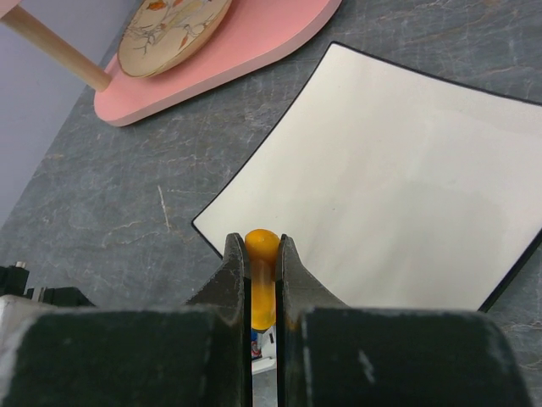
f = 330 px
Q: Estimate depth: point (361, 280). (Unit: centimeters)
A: 22.1 centimetres
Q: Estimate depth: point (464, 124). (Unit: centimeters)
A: 22.3 centimetres
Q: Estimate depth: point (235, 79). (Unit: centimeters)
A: 39.2 centimetres
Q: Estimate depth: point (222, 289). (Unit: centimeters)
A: 9.3 centimetres
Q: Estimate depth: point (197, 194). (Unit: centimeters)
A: 34.9 centimetres
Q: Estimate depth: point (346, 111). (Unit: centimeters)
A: 27.6 centimetres
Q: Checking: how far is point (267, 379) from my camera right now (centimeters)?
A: 23.9 centimetres
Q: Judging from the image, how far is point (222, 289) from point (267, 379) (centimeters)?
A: 17.9 centimetres
